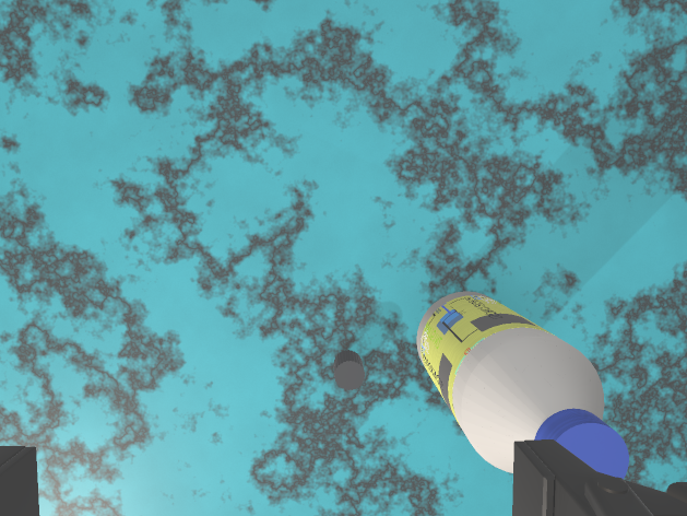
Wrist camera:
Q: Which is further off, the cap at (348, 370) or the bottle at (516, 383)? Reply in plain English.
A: The cap lies farther out.
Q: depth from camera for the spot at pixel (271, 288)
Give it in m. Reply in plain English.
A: Roughly 0.347m.
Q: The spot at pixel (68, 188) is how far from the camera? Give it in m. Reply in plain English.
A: Maybe 0.335m.
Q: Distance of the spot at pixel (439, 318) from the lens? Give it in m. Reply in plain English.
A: About 0.321m.
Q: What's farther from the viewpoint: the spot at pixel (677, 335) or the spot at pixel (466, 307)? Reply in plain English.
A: The spot at pixel (677, 335), it's more distant.
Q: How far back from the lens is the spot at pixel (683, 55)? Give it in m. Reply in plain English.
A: Depth: 0.340m.
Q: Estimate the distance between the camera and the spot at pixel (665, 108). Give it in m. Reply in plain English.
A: It's roughly 0.344m from the lens.
